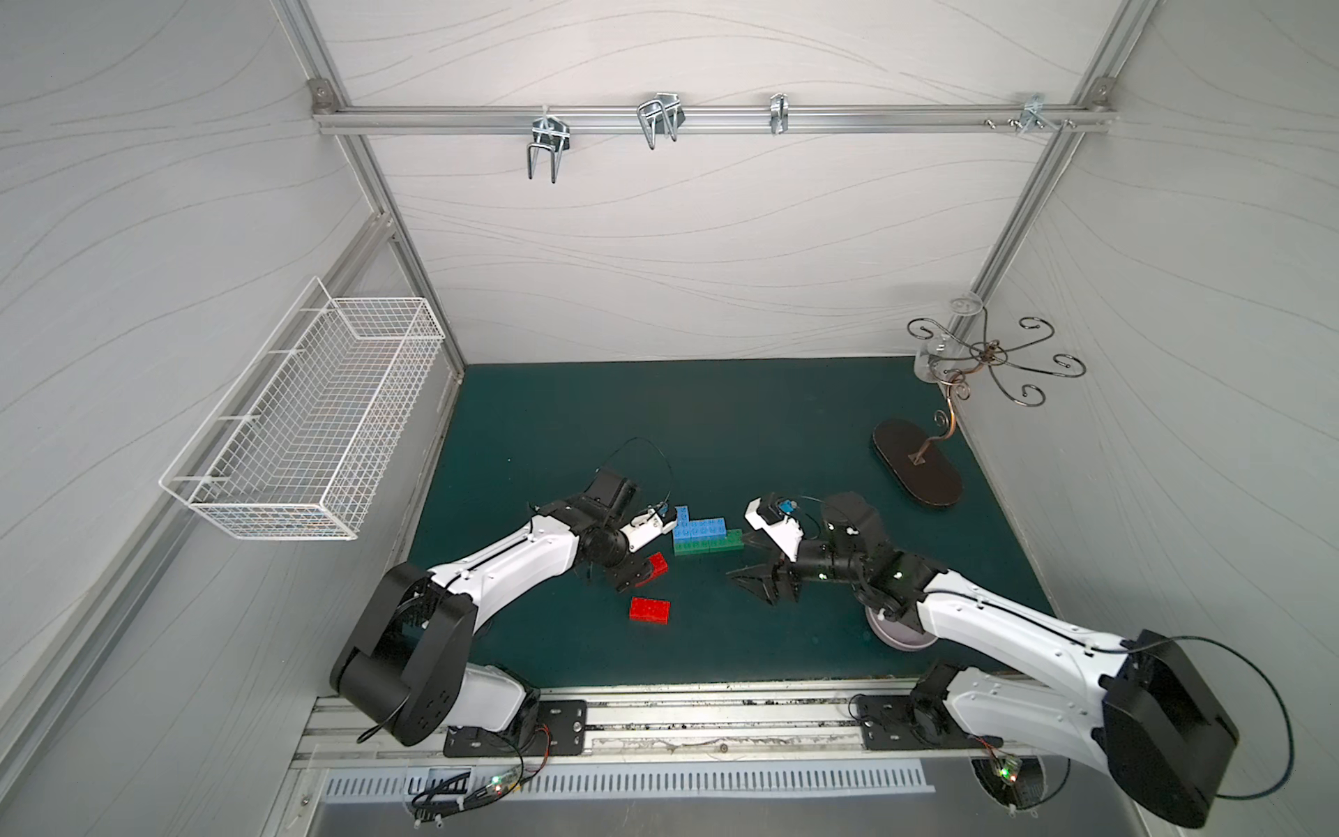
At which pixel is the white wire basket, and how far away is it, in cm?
(302, 446), 69.6 cm
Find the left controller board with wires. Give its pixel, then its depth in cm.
(432, 792), 70.9 cm
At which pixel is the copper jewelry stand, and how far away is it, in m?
(931, 466), 1.035 m
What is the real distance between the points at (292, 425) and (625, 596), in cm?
52.6
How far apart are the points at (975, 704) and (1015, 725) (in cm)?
6.0
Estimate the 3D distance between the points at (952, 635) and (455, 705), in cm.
51.7
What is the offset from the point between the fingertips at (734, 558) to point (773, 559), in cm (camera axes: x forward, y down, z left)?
-7.4, -2.0, -4.7
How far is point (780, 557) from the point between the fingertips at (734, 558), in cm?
9.7
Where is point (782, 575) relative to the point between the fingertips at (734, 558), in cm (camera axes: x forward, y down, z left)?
-8.9, -0.2, -5.7
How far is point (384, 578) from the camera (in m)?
0.46
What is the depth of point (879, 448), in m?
1.06
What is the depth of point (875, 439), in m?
1.08
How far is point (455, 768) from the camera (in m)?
0.73
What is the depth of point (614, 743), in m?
0.74
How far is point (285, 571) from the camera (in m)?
0.72
